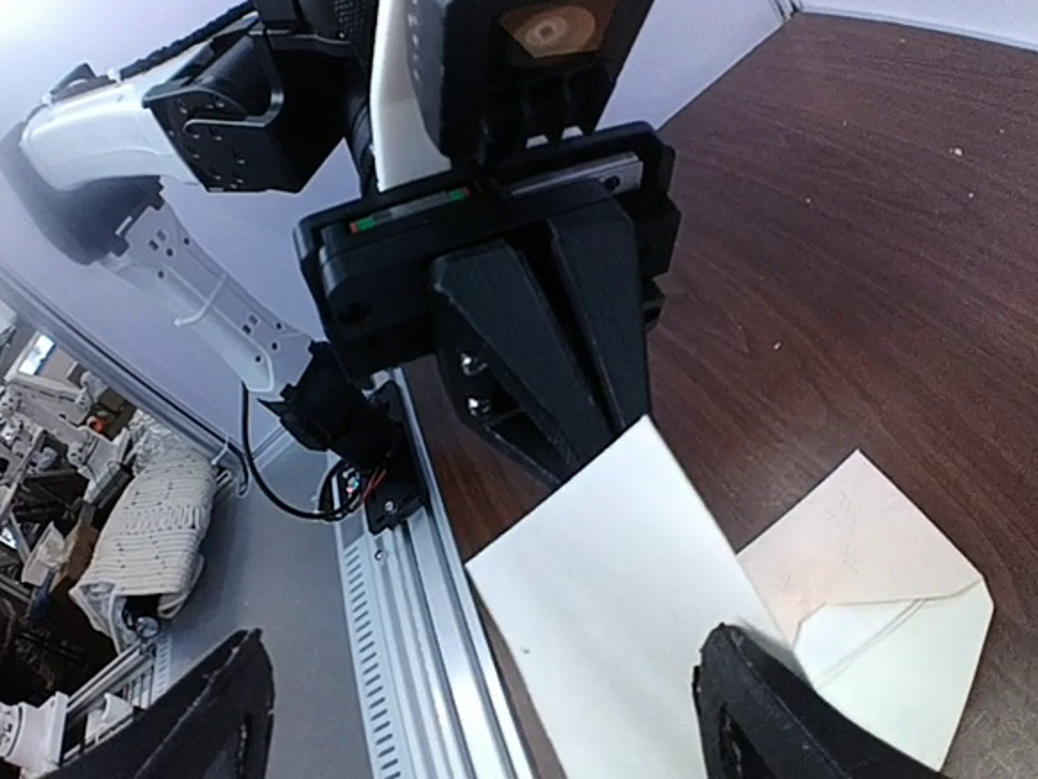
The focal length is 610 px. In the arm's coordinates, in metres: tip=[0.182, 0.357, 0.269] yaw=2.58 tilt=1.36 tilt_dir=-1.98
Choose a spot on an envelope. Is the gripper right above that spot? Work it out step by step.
Envelope: at (606, 590)
Spot straight below the gripper: (582, 710)
Error right in the image ~ 0.016 m
Error up in the image ~ 0.018 m
Image right, in the arm's axes = (cos(yaw), sin(yaw)) = (cos(2.58), sin(2.58)) = (-0.846, 0.533)
Image up, in the arm's axes = (-sin(yaw), cos(yaw)) = (-0.533, -0.846)
Move = error right * image right + error up * image up = 0.016 * (-0.846, 0.533) + 0.018 * (-0.533, -0.846) = (-0.023, -0.007) m
New position = tip + move = (0.182, 0.357) + (-0.023, -0.007) = (0.159, 0.350) m
Distance to move = sqrt((-0.023)**2 + (-0.007)**2) = 0.024 m
Lined up (within 0.02 m)? 0.024 >= 0.02, so no
